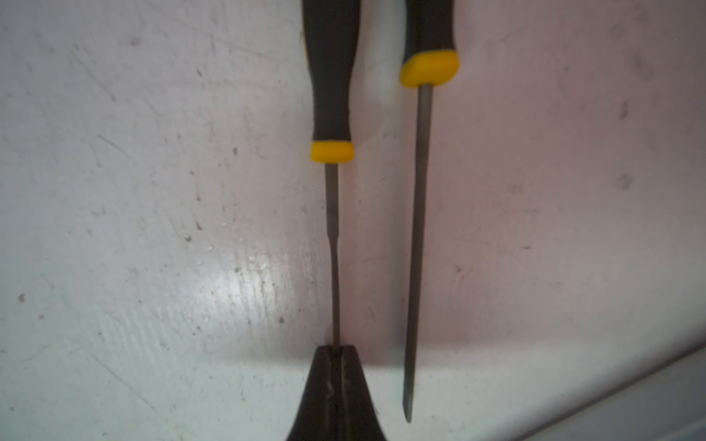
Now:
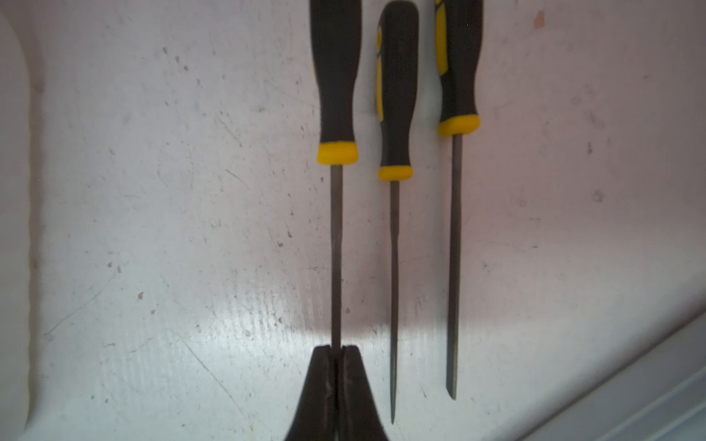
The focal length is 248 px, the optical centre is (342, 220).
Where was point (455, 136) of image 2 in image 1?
[421, 87]
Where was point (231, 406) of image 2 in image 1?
[155, 417]
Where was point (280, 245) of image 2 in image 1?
[188, 239]
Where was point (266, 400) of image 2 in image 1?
[194, 412]
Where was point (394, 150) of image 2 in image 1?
[323, 110]
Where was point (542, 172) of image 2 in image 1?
[549, 145]
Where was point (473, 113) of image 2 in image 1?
[449, 47]
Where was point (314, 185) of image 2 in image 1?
[225, 160]
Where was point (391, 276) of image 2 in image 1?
[335, 281]
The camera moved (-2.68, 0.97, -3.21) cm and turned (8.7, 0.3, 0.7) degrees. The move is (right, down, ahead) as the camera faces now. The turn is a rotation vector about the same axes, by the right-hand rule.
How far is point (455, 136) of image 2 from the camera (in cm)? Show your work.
Same point in image 1: (421, 87)
Lens distortion: small, but non-square pixels can throw off triangulation
Depth by eye ≈ 10.6 cm
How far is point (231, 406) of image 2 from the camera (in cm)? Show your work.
Same point in image 1: (155, 417)
Lens distortion: small, but non-square pixels can throw off triangulation
Depth by eye ≈ 13.1 cm
